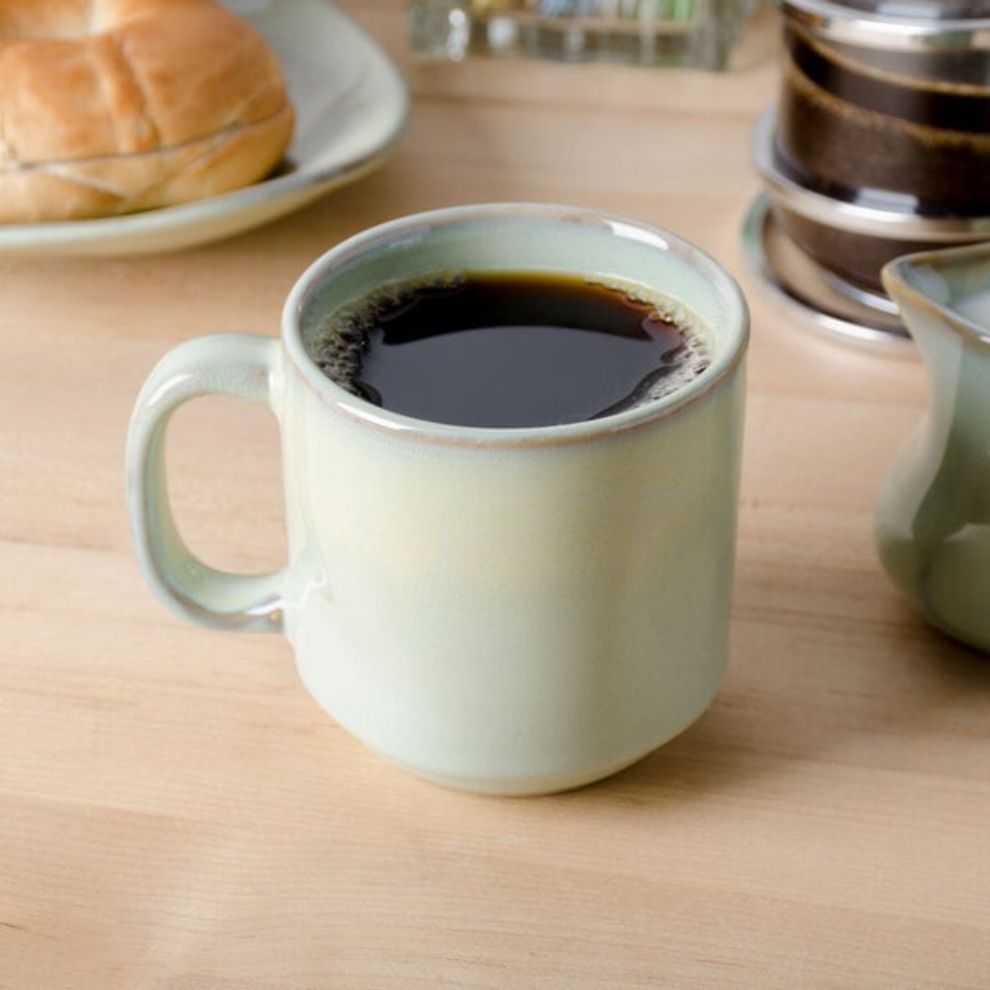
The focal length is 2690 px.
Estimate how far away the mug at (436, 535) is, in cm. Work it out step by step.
Endpoints: (127, 500), (736, 500)
True size ≈ 11.4 cm
Size in the image = 736 − 127 = 609 px
Depth = focal length × true size / size in the image = 2690 × 11.4 / 609 = 50.4 cm
